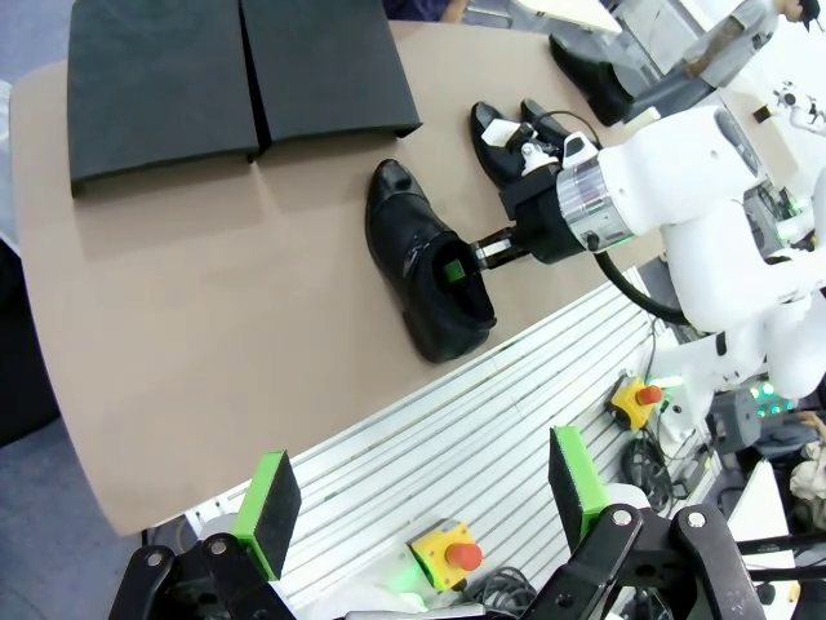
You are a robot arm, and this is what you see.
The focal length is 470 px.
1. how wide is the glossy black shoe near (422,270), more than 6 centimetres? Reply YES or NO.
YES
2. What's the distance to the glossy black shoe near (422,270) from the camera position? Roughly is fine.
51 centimetres, roughly.
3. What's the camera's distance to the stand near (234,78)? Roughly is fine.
Somewhere near 46 centimetres.
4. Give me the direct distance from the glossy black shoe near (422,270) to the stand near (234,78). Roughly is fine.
They're about 31 centimetres apart.
